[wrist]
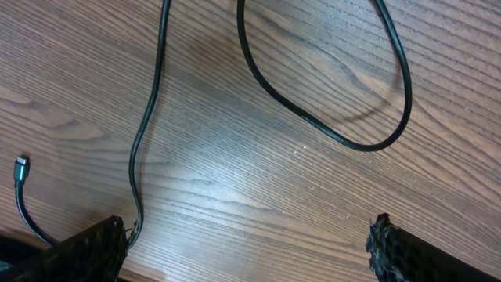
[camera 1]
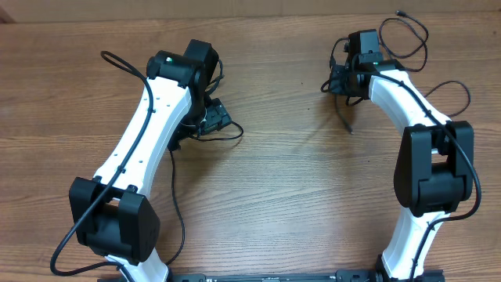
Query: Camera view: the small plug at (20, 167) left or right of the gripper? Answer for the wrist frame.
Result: left
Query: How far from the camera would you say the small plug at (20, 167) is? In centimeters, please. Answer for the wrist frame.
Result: 26.1cm
